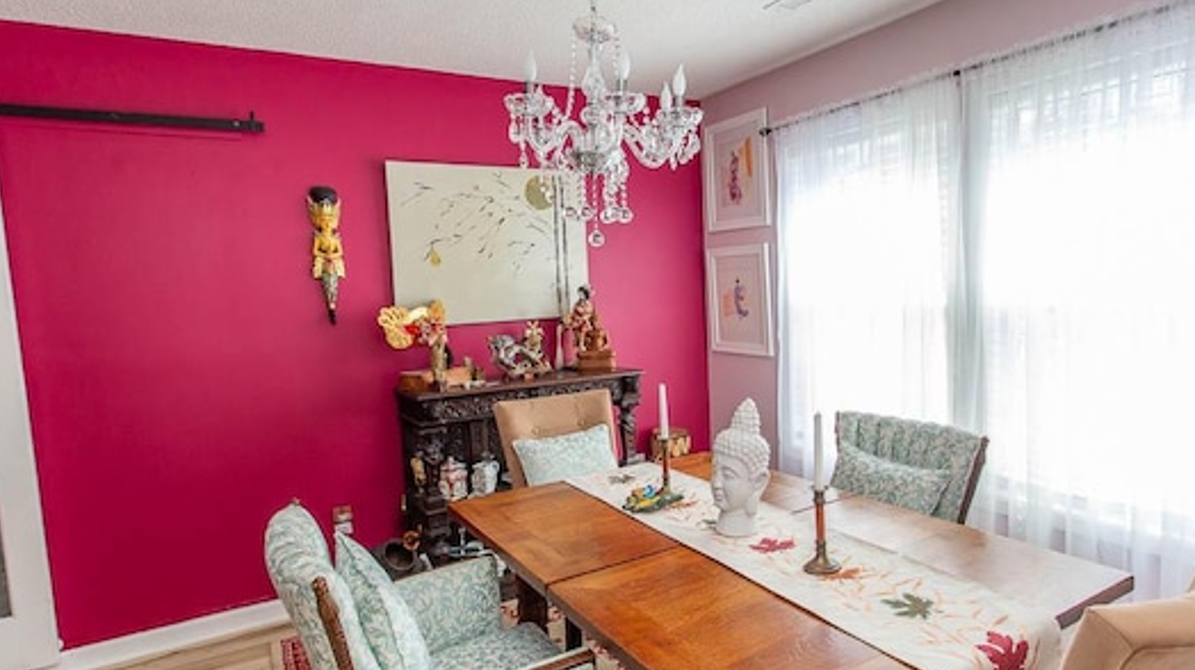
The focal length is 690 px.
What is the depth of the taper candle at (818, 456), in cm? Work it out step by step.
Edge pixels: (817, 412), (819, 490)
Physical size ≈ 18.5 cm
Apparent size = √((819 - 817)² + (490 - 412)²) = 78 px
Depth = focal length · physical size / apparent size = 690 · 18.5 / 78 = 163.7 cm
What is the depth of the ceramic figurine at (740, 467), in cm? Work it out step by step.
Edge pixels: (746, 397), (745, 537)
Physical size ≈ 37.1 cm
Apparent size = √((746 - 745)² + (537 - 397)²) = 140 px
Depth = focal length · physical size / apparent size = 690 · 37.1 / 140 = 182.8 cm
